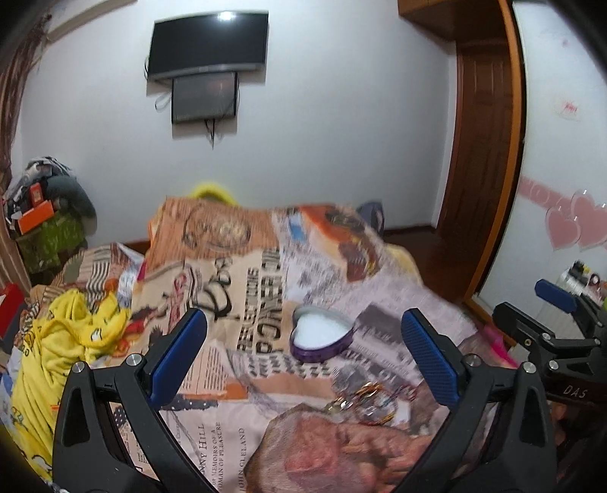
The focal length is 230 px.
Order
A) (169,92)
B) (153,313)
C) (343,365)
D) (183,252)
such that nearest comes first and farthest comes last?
(343,365) < (153,313) < (183,252) < (169,92)

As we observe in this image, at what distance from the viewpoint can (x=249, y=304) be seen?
40.9cm

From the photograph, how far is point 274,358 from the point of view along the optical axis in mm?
303

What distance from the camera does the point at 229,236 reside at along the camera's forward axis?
67.0cm

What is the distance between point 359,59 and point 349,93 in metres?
0.307

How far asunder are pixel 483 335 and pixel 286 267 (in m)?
0.438

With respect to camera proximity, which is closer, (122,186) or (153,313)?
(153,313)

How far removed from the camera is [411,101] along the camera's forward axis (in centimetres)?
150.8

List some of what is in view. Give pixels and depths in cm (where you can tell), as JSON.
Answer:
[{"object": "wall TV", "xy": [208, 46]}, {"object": "printed bedspread", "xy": [257, 266], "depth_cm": 48.8}, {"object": "cluttered stand", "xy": [45, 224]}, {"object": "yellow garment", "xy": [64, 341]}, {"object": "purple heart-shaped tin", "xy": [321, 334], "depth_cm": 33.8}]

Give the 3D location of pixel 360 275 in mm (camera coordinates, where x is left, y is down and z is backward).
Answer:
(-134, 74, -539)

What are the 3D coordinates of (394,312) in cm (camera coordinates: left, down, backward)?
(-16.7, 12.6, -39.8)

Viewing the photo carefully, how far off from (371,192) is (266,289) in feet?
5.146

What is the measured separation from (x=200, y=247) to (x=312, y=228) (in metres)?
0.382

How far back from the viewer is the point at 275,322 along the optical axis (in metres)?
0.366

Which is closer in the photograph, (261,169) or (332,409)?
(332,409)

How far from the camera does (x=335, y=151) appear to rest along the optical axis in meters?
1.544

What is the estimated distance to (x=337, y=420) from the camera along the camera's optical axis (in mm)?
216

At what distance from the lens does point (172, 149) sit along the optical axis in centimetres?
119.3
